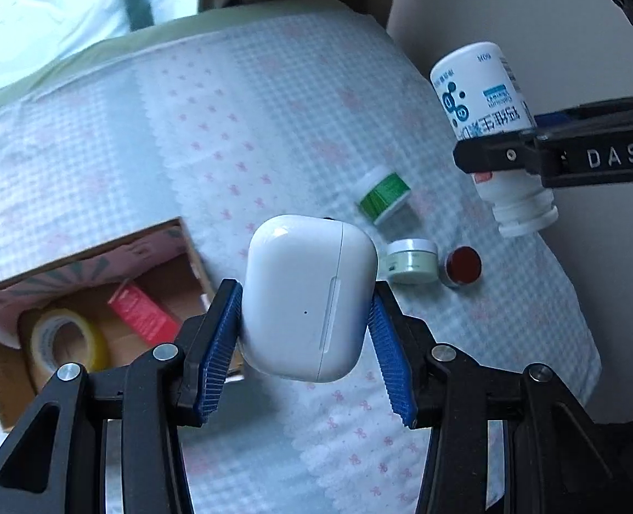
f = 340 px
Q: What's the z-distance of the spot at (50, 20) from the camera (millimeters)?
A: 510 millimeters
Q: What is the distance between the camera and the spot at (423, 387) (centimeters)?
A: 7.2 centimeters
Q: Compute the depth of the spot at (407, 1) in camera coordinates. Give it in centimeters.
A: 66.9 centimeters
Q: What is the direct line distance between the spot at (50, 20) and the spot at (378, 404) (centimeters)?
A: 111.6 centimeters
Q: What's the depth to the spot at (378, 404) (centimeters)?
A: 40.3 centimeters
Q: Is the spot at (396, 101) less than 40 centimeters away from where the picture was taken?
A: nope
